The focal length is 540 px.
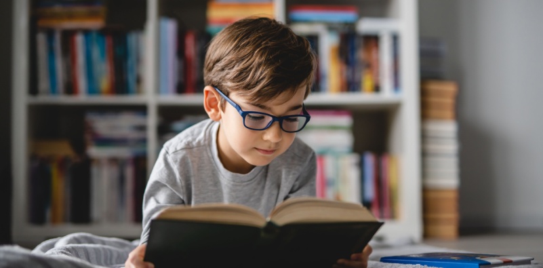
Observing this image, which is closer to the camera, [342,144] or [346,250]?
[346,250]

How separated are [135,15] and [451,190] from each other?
1.49 metres

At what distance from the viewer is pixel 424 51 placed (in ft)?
7.11

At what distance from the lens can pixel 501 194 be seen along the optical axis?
2.36 metres

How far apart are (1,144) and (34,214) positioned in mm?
409

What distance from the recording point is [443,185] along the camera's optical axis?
203 cm

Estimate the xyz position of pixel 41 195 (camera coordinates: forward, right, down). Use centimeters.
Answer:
(200, -86, 23)

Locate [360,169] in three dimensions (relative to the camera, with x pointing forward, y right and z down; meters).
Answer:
(2.04, 0.34, 0.13)

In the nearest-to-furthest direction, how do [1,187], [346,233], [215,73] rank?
[346,233] → [215,73] → [1,187]

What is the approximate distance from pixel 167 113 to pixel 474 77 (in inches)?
53.2

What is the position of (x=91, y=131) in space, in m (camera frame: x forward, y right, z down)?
(2.04, -0.68, -0.01)

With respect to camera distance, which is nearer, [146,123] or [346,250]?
[346,250]

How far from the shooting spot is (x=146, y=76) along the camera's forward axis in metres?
2.04

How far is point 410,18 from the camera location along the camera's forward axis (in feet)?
6.62

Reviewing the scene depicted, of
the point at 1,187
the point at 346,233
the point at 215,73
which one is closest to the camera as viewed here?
the point at 346,233

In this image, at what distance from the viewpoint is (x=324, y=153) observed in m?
2.03

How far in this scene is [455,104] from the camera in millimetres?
2309

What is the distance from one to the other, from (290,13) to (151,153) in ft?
2.46

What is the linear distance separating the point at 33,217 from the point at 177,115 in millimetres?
686

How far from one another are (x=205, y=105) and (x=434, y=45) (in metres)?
1.35

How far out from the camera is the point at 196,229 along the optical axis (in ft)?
2.25

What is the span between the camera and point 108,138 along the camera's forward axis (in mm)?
2037

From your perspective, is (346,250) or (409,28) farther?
(409,28)
